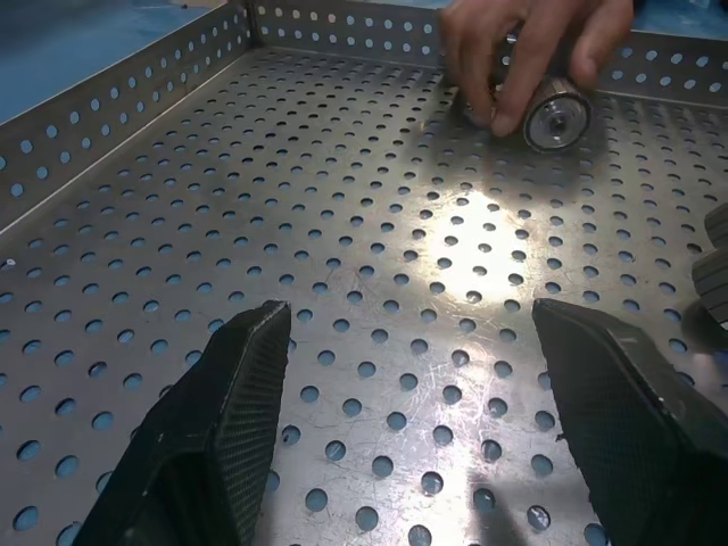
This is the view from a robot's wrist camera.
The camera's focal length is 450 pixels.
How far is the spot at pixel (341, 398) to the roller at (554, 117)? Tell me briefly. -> roughly 200mm
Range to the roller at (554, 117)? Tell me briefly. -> 251mm or so.
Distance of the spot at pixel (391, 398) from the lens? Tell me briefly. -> It's roughly 156mm from the lens.
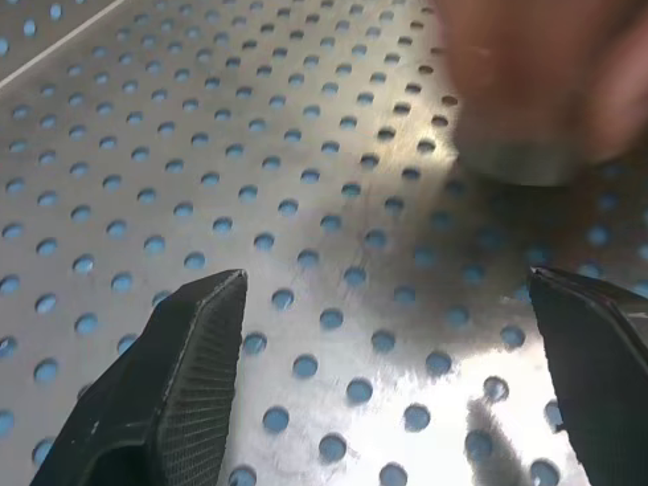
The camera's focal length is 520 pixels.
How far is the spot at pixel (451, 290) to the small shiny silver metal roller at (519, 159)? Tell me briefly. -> roughly 48mm
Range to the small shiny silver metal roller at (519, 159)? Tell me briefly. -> 162mm or so.
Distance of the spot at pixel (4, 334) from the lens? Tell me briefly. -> It's roughly 146mm from the lens.
